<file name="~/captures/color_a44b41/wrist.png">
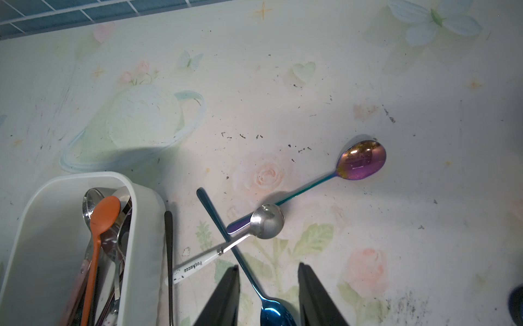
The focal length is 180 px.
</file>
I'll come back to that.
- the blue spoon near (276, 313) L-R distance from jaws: 0.6 inches right
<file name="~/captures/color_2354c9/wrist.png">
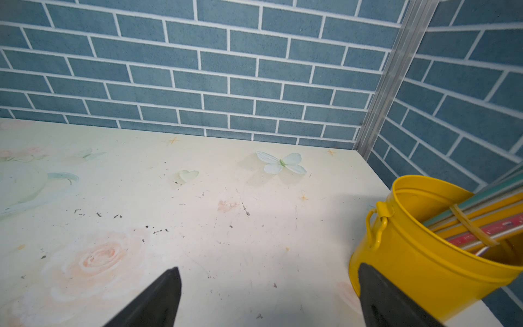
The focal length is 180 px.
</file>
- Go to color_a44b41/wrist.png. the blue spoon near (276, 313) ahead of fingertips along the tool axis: 2.1 inches
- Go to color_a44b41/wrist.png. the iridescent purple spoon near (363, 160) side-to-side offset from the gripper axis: 4.6 inches right
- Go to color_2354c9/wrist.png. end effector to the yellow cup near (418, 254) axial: 1.5 inches
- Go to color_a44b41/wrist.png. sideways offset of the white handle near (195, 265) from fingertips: 3.5 inches left
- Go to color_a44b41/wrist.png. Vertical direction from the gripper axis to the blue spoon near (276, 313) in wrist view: Down
